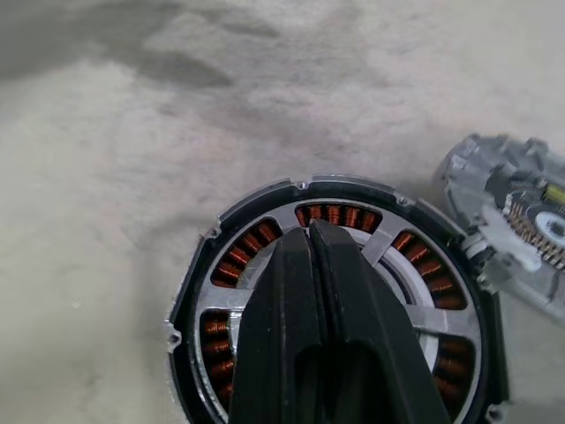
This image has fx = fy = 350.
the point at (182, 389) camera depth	9 centimetres
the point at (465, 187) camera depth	12 centimetres
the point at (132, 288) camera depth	13 centimetres
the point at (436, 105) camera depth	18 centimetres
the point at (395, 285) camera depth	10 centimetres
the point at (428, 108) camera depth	18 centimetres
